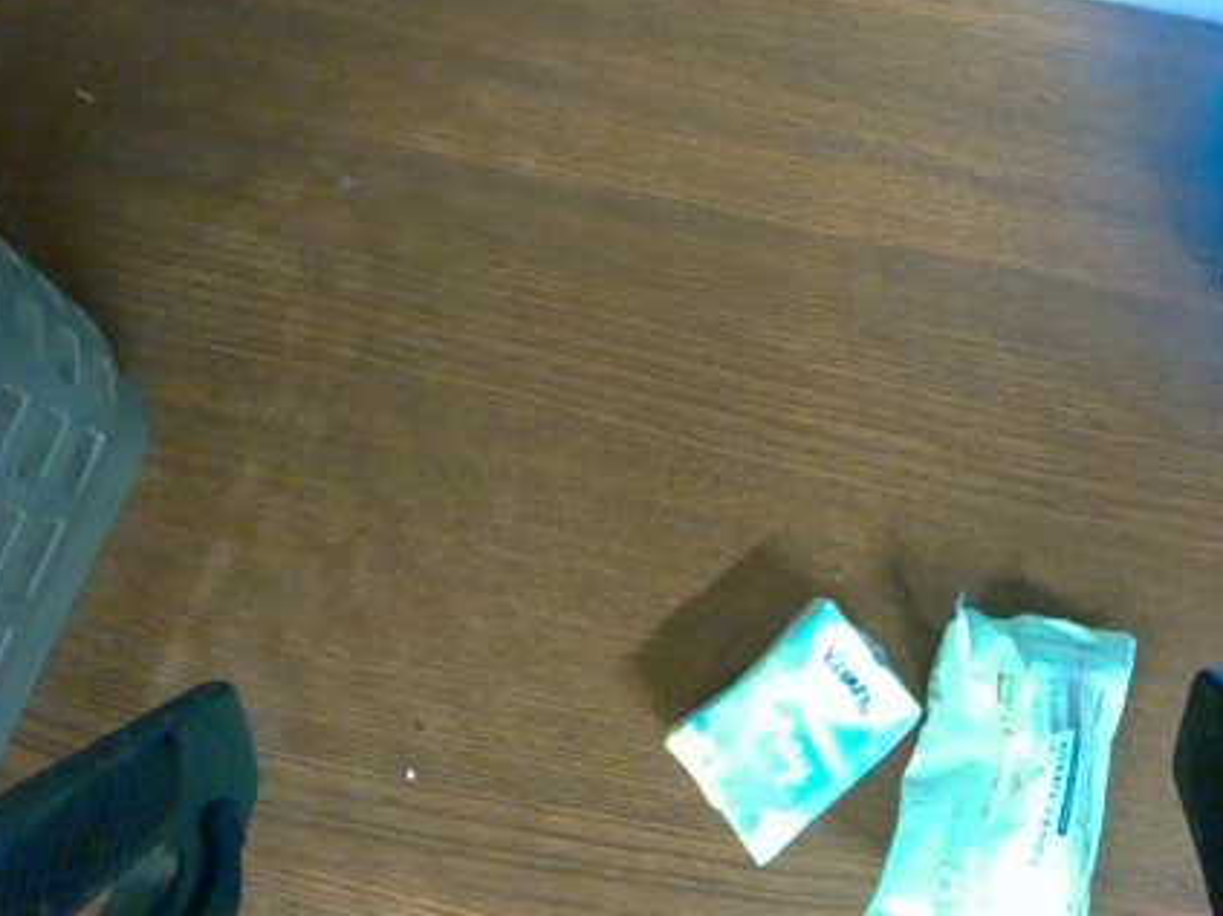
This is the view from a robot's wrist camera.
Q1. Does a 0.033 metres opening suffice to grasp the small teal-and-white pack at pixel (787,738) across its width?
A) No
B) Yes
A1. A)

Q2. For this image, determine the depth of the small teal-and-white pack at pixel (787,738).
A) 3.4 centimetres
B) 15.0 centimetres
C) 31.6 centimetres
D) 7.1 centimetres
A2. C)

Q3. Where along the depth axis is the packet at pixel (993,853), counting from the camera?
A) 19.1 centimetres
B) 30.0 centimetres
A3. B)

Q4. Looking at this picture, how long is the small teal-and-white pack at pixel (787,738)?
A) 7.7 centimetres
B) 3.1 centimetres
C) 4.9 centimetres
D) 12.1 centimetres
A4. A)

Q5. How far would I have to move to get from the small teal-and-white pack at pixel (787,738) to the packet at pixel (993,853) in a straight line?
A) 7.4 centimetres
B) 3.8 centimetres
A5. A)

